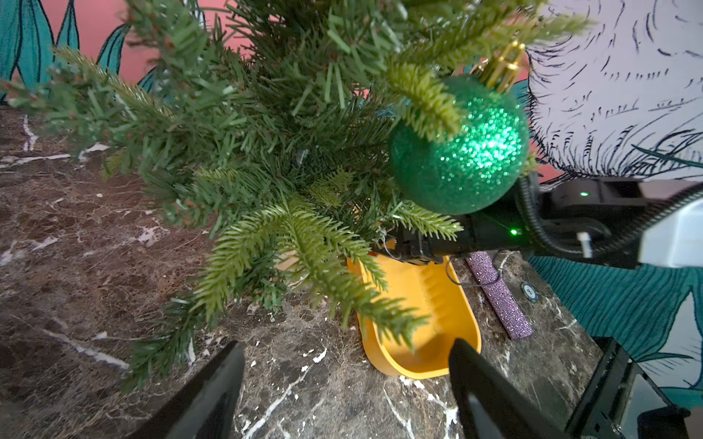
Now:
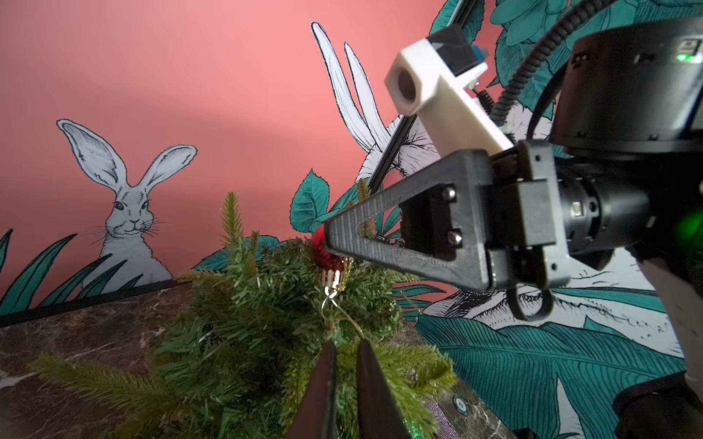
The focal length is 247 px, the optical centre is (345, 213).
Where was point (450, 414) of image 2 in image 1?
[515, 295]
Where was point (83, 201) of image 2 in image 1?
out of view
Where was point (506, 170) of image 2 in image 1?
moved
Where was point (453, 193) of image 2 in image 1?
moved
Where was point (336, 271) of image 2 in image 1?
moved
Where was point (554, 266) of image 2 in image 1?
moved
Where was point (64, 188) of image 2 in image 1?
out of view
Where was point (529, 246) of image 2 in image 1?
moved
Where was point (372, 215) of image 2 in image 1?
moved
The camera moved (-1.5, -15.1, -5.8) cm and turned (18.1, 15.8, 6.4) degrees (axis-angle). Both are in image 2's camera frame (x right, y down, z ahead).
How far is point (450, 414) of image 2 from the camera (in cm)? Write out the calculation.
In image 1: (515, 295)
Lens distortion: small, but non-square pixels can throw off triangulation
Estimated depth ≈ 57.4 cm
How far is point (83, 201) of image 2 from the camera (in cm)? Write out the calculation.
In image 1: out of view, so can't triangulate
Estimated depth ≈ 37.9 cm
